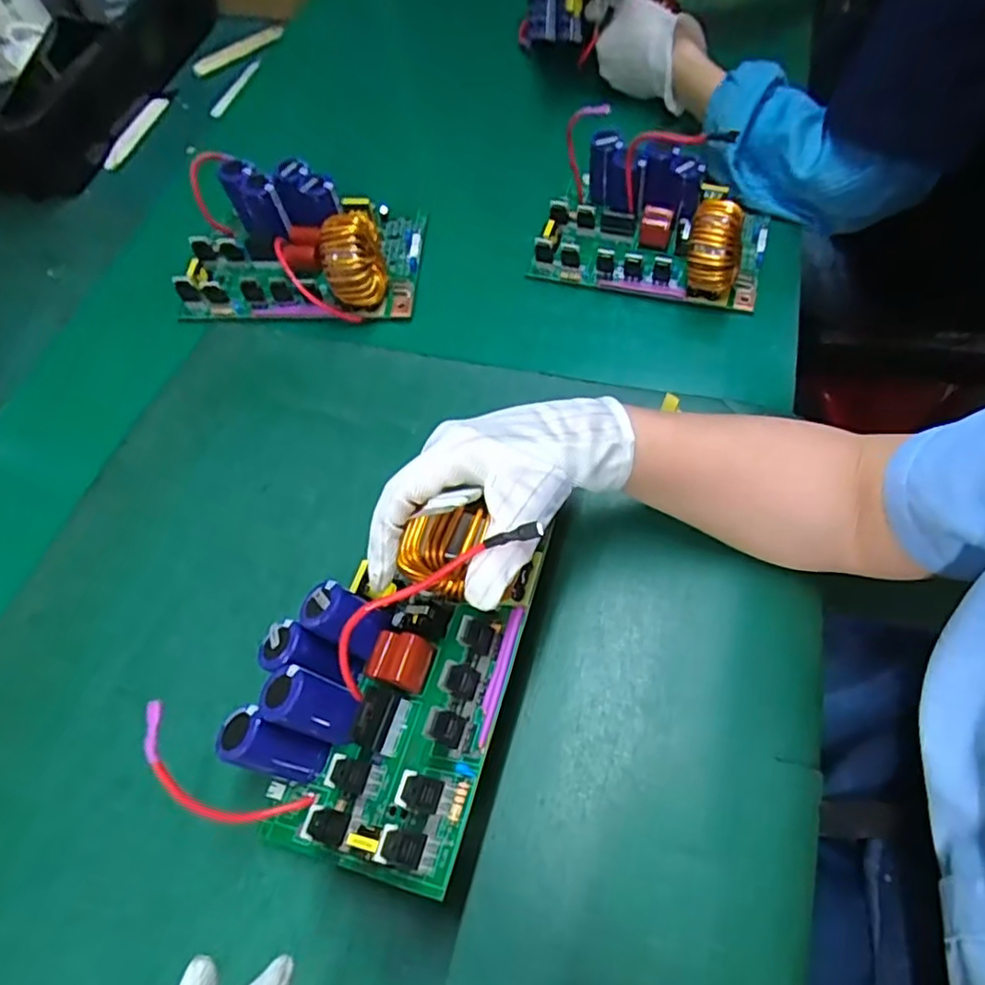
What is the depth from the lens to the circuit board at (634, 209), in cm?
55.4
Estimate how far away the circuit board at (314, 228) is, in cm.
54.6
